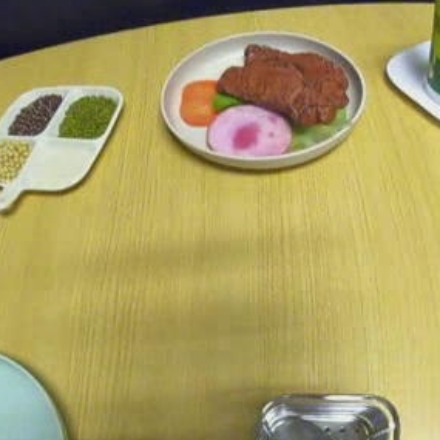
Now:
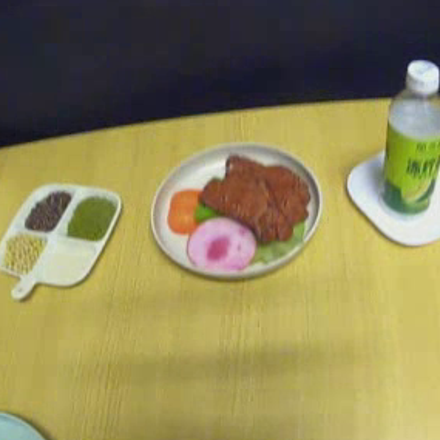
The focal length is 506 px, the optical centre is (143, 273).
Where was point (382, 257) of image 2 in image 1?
[438, 144]
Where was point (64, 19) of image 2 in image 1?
out of view
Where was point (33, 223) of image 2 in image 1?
[18, 128]
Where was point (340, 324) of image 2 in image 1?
[404, 220]
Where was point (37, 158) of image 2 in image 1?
[23, 68]
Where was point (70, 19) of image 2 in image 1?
out of view
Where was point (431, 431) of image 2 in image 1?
out of view
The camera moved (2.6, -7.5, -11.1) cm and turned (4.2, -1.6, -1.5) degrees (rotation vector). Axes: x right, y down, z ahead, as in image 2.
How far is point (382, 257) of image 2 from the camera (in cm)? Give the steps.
In image 1: (438, 144)
Lens distortion: too large to triangulate
Depth ≈ 50.6 cm
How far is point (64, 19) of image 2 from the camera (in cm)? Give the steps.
In image 1: out of view, so can't triangulate
Depth ≈ 63.4 cm
